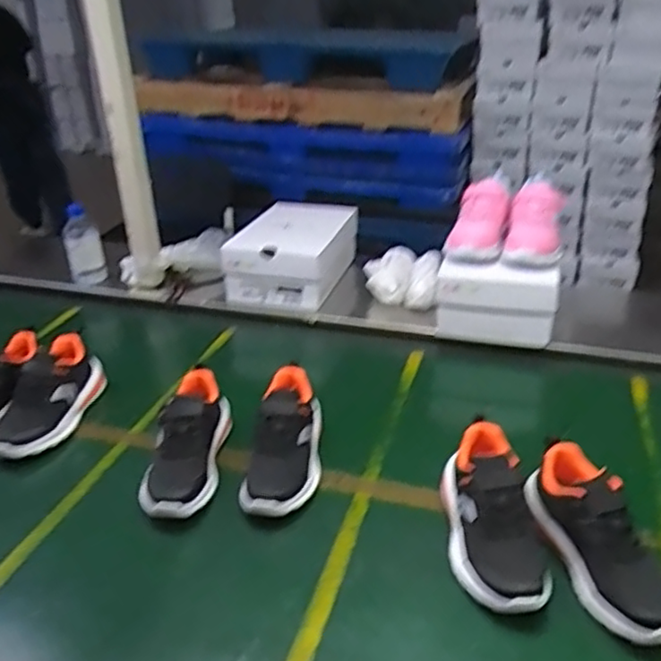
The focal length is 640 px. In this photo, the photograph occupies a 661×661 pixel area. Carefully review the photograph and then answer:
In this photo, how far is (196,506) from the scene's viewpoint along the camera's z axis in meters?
0.774

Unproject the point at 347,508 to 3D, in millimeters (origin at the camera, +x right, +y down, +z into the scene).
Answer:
(22, 221, 797)

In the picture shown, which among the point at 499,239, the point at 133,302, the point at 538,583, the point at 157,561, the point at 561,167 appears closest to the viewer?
the point at 538,583

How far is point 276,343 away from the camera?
49.42 inches

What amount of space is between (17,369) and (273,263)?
476 mm

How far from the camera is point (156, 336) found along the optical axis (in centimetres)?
130.0

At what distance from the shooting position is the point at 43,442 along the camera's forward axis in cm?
87.4

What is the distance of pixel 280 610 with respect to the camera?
662 mm

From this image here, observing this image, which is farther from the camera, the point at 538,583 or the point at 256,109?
the point at 256,109

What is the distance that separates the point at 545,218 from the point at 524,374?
27.9 cm

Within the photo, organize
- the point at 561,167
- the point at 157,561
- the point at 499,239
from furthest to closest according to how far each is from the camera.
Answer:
the point at 561,167 → the point at 499,239 → the point at 157,561

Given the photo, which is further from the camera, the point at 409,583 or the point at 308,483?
the point at 308,483

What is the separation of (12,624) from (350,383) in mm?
731

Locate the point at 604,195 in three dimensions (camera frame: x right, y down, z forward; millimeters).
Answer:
(1004, -494, 2350)

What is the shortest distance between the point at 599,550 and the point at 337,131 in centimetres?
194.3

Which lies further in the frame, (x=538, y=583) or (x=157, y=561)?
(x=157, y=561)

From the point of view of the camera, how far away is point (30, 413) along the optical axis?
895 millimetres

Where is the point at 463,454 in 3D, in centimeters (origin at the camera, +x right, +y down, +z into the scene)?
(15.9, 14.9, 76.7)

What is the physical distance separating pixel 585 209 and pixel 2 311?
78.36 inches

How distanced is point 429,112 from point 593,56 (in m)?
0.581

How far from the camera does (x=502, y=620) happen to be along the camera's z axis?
0.638 m

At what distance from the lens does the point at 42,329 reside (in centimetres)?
123.6

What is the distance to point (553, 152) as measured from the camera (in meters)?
2.365
